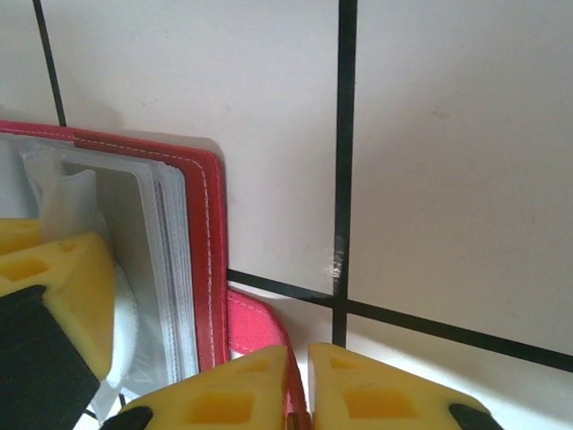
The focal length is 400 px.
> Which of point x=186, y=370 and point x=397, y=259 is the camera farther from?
point x=186, y=370
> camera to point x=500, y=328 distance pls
roughly 84 millimetres
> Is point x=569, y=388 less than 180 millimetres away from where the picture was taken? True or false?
true
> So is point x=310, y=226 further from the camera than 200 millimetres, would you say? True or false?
false
